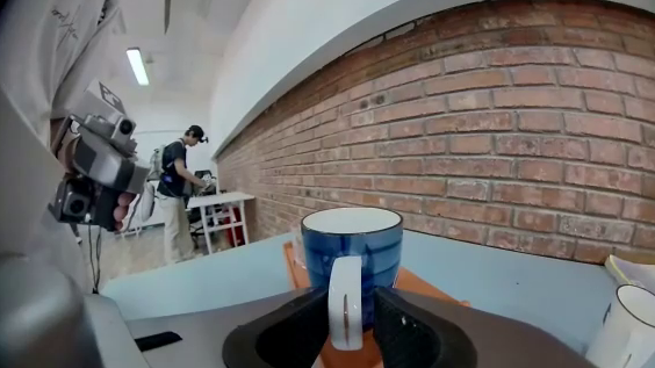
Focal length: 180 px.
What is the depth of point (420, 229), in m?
0.524
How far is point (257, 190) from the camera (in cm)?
151.1
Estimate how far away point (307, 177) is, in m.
0.909
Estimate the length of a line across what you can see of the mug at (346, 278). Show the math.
True span ≈ 6.0 cm
Opposite edges: (310, 278), (395, 278)
Span in the image = 395 - 310 = 85 px
